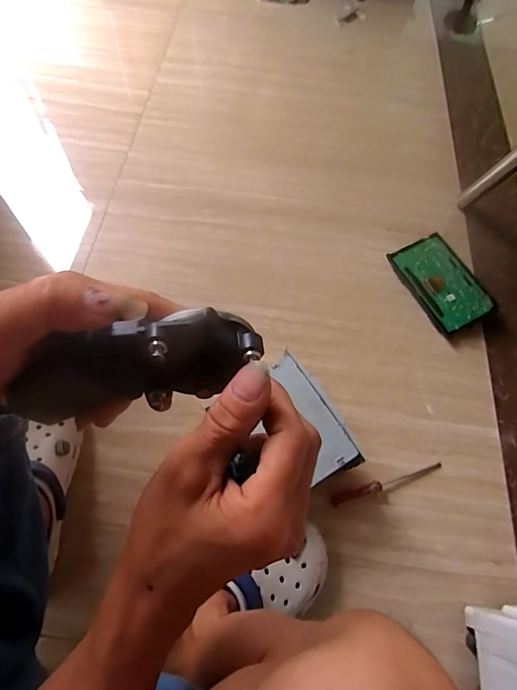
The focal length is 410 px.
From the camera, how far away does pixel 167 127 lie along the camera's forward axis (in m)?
0.980

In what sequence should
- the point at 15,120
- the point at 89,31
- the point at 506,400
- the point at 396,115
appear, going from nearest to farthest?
the point at 506,400, the point at 396,115, the point at 89,31, the point at 15,120

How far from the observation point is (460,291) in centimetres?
77.1

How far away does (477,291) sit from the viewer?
0.767 m

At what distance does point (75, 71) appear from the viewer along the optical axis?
1.107 metres

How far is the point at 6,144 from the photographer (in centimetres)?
135.2

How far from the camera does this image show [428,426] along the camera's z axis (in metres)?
0.685

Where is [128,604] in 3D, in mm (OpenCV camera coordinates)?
(-64, 129, 205)

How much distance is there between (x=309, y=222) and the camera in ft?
2.959

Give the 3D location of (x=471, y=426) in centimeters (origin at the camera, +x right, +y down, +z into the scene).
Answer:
(35.6, 13.6, 68.6)

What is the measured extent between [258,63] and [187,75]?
21.2 centimetres

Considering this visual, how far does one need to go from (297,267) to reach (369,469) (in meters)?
0.414

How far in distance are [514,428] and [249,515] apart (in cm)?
66.7

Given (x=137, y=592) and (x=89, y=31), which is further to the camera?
(x=89, y=31)

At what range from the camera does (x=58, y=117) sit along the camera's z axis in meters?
1.020

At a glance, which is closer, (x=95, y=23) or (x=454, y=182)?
(x=454, y=182)

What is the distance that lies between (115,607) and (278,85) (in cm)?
125.6

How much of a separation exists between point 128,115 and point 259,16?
57.6cm

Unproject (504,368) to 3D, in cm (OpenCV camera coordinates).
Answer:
(43.7, 4.1, 73.0)

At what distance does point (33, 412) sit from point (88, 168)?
34.25 inches

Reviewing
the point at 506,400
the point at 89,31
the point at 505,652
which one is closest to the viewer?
the point at 505,652

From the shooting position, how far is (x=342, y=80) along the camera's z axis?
44.77 inches

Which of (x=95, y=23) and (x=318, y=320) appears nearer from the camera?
(x=318, y=320)
